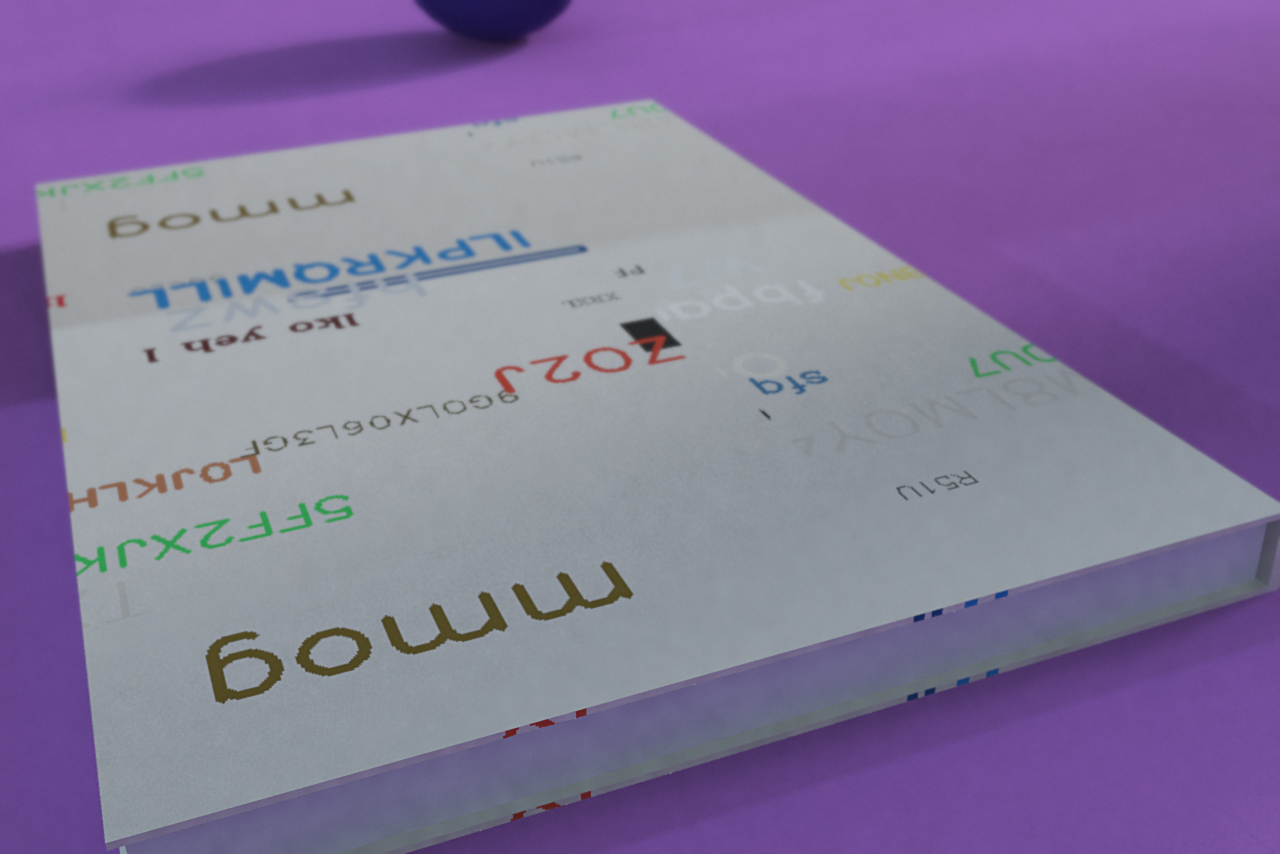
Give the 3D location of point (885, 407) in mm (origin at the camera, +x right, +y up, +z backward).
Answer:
(37, 3, -218)

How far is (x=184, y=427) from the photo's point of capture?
0.715 feet

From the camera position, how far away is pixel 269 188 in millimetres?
316

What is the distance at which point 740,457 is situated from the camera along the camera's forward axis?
20.6 cm

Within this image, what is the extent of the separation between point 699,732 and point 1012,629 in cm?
4.4

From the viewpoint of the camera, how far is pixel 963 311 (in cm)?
24.9

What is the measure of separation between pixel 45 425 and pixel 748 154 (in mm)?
193

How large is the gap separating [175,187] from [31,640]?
15.1 centimetres

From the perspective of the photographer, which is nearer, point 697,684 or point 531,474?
point 697,684

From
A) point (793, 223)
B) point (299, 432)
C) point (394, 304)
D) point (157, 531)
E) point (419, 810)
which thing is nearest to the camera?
point (419, 810)

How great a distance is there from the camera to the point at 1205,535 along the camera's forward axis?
185mm

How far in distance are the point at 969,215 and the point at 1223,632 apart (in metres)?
0.158

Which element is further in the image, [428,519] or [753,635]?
[428,519]

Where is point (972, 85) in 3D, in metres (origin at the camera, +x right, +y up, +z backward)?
(0.098, 0.101, -0.423)

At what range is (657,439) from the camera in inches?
8.31

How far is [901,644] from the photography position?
0.175 m

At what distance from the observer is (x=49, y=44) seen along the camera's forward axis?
1.635 feet
